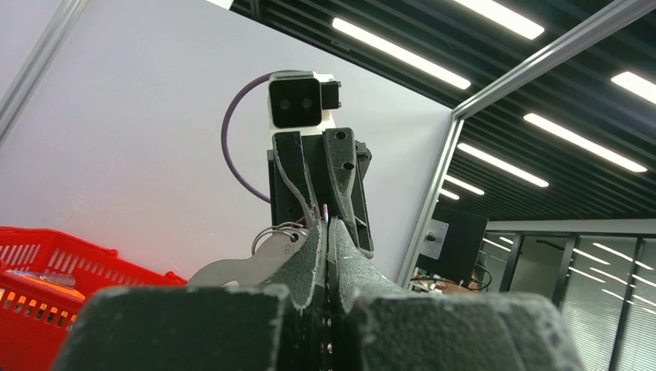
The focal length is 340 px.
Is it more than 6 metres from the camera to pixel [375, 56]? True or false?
false
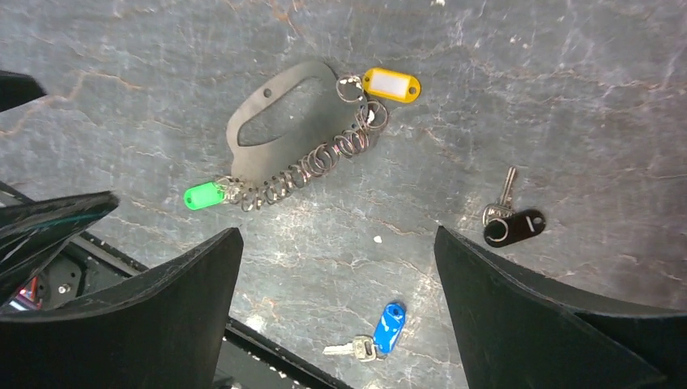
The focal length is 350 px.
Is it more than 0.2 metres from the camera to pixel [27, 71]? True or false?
true
